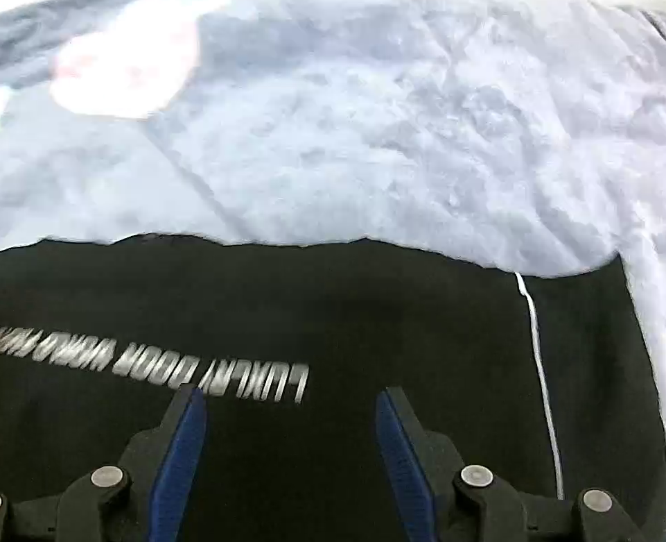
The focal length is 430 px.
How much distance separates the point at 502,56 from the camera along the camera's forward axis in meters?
0.34

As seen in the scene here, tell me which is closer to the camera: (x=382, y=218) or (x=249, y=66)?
(x=382, y=218)

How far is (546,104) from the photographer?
32.0 cm

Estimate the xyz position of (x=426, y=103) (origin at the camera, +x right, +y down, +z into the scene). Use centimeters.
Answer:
(7.9, -13.7, 32.7)

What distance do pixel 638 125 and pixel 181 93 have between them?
1.452 ft

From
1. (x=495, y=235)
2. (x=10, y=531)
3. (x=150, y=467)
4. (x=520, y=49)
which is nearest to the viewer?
(x=10, y=531)

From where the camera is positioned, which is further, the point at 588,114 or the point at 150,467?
the point at 588,114

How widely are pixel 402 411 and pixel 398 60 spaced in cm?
33.7

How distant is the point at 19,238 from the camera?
309mm

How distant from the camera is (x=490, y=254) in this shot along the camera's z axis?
26.6 cm

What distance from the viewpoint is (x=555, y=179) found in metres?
0.29

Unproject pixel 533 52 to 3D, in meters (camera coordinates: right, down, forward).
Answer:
(0.200, -0.212, 0.343)

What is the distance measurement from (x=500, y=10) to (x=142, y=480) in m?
0.48

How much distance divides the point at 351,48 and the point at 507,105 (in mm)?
151

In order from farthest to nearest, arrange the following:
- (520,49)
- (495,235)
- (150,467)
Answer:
1. (520,49)
2. (495,235)
3. (150,467)

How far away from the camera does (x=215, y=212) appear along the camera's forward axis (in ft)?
0.98

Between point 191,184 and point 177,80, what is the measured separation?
0.15 m

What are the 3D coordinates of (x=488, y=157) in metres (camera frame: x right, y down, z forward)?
(0.119, -0.085, 0.301)

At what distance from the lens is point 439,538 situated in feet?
0.21

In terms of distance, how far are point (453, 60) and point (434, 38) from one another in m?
0.03

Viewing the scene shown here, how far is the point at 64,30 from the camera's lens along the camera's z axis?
1.572 ft

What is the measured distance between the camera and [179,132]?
0.35 metres

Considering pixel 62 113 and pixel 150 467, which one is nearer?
pixel 150 467
